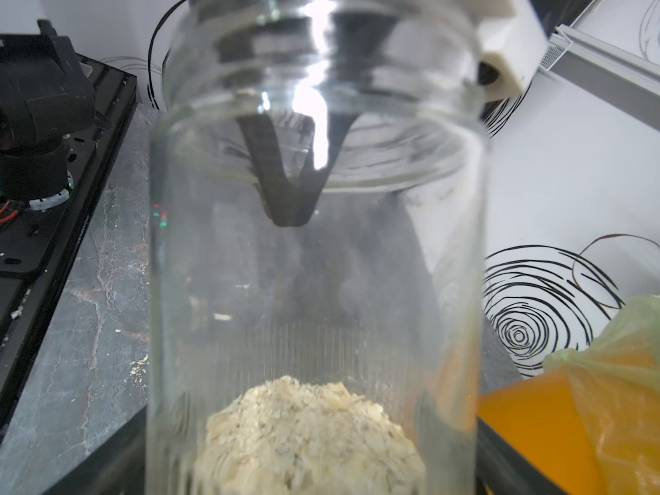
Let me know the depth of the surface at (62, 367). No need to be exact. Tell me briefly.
The camera is 0.21 m from the surface at (62, 367).
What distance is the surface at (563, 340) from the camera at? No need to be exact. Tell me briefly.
Around 0.55 m.
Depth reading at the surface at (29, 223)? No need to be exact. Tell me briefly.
Its depth is about 0.24 m.
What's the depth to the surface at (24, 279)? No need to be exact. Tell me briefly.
0.22 m from the camera.
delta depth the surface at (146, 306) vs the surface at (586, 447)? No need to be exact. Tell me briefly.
Close to 0.09 m.
